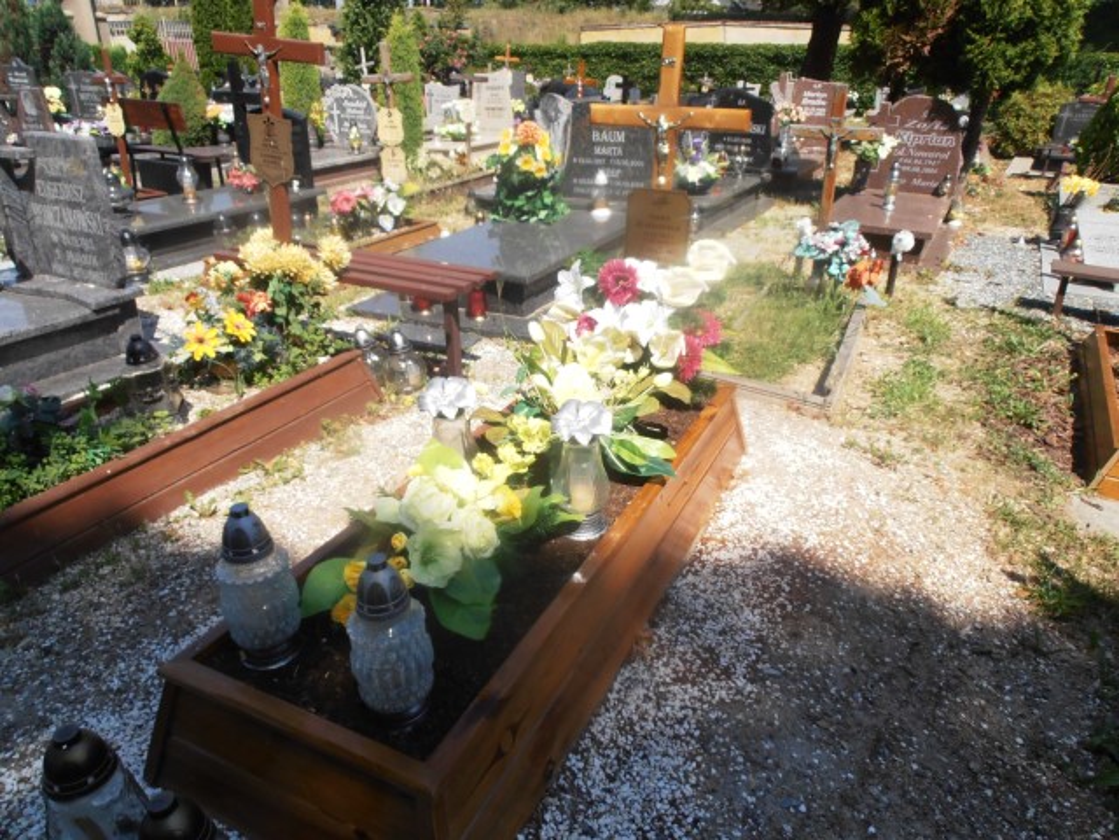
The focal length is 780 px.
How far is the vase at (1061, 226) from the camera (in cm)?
570.0
